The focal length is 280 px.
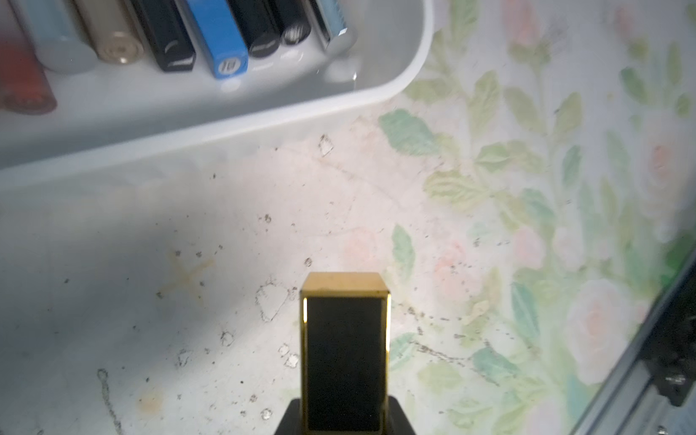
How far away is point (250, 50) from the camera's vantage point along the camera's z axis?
16.4 cm

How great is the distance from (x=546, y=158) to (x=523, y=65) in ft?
0.25

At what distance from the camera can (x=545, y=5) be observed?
0.869 feet

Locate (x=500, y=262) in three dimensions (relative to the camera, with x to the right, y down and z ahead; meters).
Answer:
(0.120, 0.034, 0.224)

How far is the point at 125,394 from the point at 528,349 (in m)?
0.28

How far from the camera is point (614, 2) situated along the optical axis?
298 millimetres

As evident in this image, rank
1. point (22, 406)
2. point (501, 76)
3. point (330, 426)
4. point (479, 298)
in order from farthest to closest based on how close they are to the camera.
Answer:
point (501, 76), point (479, 298), point (22, 406), point (330, 426)

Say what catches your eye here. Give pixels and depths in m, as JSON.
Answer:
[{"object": "black-and-gold lipstick", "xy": [345, 355], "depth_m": 0.071}, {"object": "storage box", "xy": [143, 101], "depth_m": 0.151}]

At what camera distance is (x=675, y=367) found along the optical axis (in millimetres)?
264

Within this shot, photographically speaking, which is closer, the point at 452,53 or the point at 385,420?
the point at 385,420

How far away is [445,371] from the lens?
0.20 m

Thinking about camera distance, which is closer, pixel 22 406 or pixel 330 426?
pixel 330 426

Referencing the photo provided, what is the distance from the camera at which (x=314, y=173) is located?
7.09 inches

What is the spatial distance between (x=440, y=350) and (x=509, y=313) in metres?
0.07

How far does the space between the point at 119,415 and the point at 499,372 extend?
247 mm

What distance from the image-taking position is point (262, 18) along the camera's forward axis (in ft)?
0.52

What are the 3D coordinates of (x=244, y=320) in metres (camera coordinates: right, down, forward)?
(-0.059, 0.056, 0.158)

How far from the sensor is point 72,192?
5.38 inches
